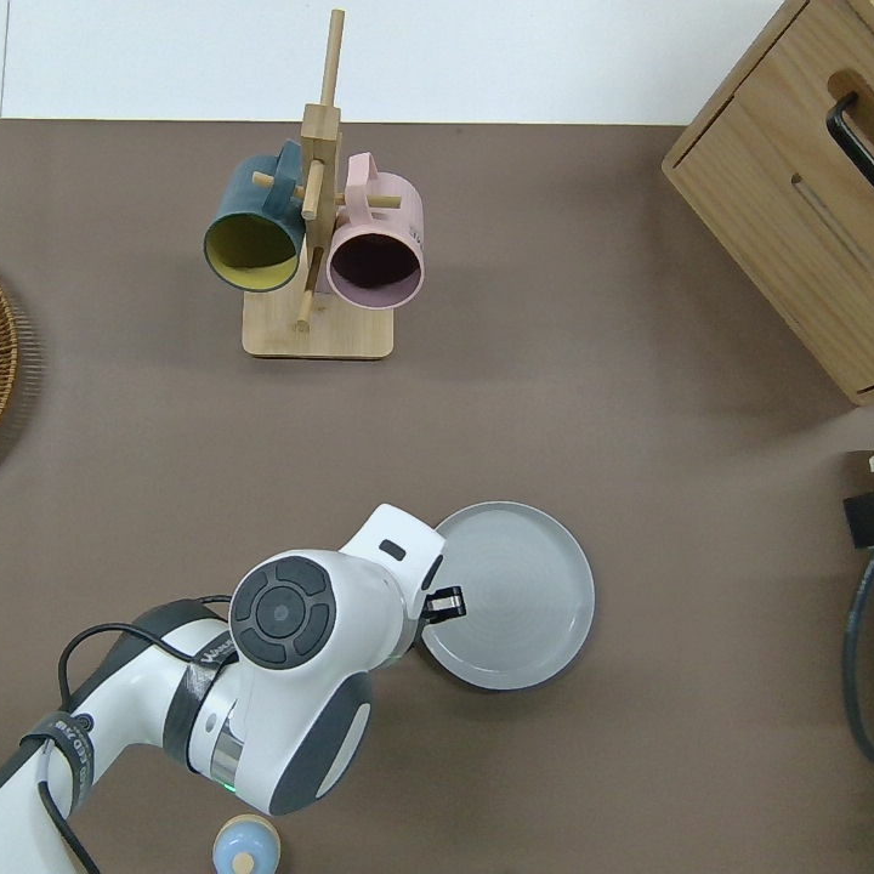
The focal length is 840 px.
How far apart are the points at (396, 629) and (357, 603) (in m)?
0.089
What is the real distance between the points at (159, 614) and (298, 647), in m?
0.137
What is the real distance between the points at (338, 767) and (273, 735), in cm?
6.8
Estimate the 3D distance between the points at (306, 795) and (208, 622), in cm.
13.8
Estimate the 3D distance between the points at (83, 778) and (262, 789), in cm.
11.1
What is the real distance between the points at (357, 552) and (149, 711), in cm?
19.2
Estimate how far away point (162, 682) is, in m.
0.565
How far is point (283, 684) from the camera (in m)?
0.513
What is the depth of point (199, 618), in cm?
60.3
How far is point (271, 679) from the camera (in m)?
0.513
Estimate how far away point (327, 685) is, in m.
0.534
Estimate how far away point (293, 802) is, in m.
0.539
